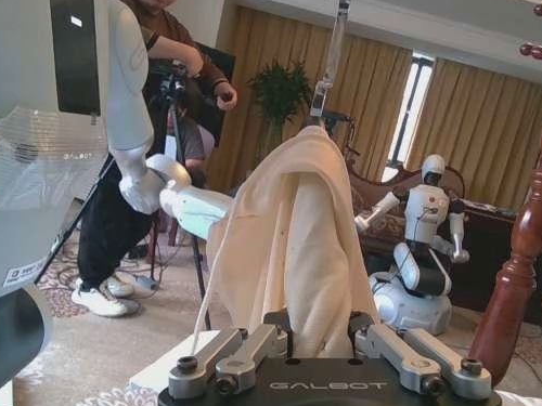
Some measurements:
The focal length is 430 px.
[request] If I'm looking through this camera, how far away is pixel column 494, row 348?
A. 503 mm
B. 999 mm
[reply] B
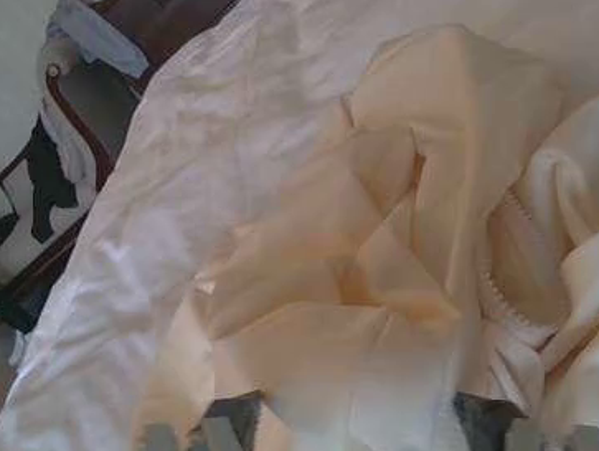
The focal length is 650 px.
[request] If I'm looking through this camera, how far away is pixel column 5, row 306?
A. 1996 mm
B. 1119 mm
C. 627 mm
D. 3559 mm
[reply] D
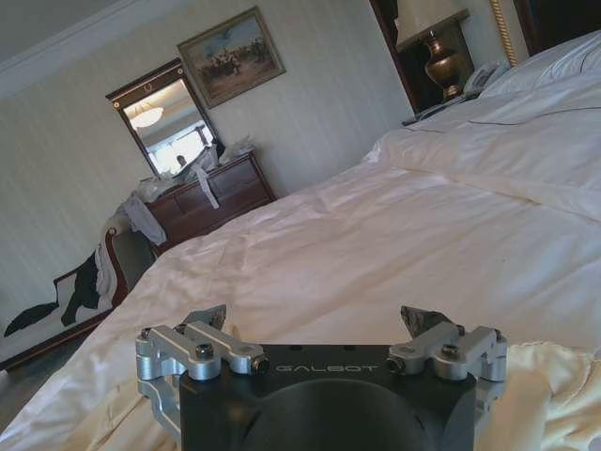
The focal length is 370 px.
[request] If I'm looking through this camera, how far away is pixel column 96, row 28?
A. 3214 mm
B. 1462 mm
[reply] A
